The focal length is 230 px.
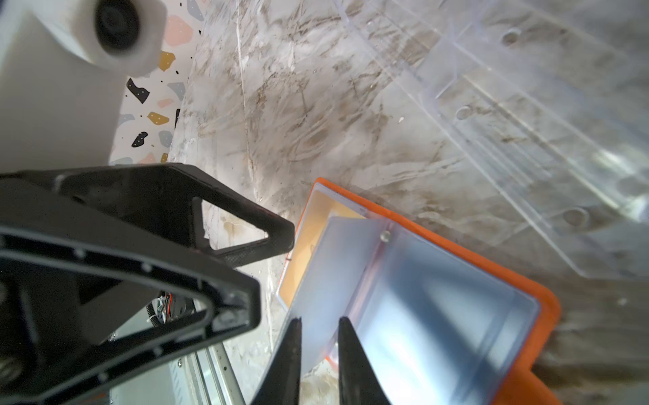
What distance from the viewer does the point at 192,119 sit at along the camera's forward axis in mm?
430

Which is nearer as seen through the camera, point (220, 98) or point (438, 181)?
point (438, 181)

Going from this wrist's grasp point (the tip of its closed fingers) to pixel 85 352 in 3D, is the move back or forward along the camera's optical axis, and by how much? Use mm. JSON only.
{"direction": "back", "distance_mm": 20}

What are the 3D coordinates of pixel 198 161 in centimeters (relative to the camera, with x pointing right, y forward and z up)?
(-20.2, 37.7, 6.2)

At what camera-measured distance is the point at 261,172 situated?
0.802 feet

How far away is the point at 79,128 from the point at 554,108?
20.2 centimetres

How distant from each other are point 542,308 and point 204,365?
1.077 ft

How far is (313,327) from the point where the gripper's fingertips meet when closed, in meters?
0.013

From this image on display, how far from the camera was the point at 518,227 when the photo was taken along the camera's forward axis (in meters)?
0.099

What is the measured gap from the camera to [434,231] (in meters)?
0.121

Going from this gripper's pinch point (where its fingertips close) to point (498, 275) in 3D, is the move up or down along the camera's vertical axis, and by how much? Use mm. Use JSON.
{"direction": "up", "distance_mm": 20}

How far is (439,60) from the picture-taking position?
0.131 meters

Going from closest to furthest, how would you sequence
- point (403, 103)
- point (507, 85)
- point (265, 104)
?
point (507, 85) < point (403, 103) < point (265, 104)

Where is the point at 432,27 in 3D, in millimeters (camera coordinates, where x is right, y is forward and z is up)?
(67, 136, 97)

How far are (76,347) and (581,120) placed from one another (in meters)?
0.199

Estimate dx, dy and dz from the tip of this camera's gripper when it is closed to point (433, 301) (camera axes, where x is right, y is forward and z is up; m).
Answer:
(0.057, 0.019, 0.003)

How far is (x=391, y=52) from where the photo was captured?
0.153m

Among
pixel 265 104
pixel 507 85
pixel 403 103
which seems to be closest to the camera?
pixel 507 85

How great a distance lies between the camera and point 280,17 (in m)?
0.257

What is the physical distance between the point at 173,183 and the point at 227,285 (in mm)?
85

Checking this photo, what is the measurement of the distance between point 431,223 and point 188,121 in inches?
18.87

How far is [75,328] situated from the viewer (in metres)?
0.074

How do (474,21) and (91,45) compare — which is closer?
(91,45)

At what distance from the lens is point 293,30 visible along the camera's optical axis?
0.235m

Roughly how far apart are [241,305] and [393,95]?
5.59 inches

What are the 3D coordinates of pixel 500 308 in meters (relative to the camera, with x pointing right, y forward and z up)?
(0.076, 0.096, -0.042)

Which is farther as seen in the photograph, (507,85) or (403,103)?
(403,103)
